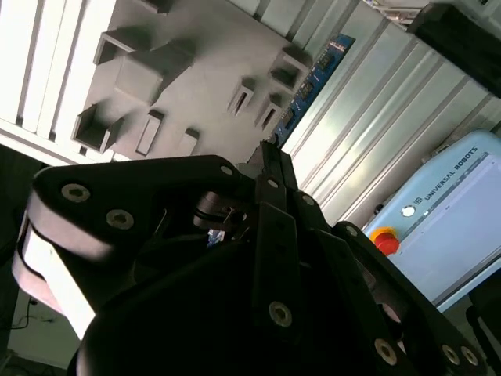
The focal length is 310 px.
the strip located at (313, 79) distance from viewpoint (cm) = 16.4
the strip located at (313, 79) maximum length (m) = 0.062
